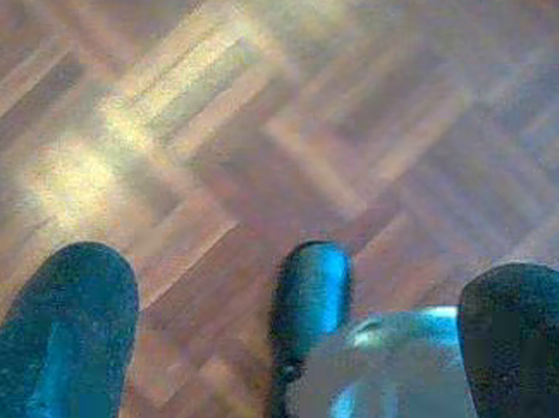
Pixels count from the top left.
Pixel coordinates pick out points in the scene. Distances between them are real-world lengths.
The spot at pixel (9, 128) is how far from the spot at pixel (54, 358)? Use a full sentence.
The distance from the spot at pixel (54, 358) to the spot at pixel (9, 128) is 66.4 cm.
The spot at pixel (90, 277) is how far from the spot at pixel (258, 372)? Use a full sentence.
The distance from the spot at pixel (258, 372) to the spot at pixel (90, 277) is 60.2 cm.
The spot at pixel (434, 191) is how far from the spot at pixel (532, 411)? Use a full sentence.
The distance from the spot at pixel (532, 411) to the spot at pixel (434, 191) is 62.4 cm.
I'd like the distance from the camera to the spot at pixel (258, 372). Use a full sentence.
Measured from the camera, the spot at pixel (258, 372) is 67.2 cm away.
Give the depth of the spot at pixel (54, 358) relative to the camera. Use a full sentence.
The camera is separated from the spot at pixel (54, 358) by 6.7 cm.
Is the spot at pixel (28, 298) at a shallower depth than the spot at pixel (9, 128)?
Yes.
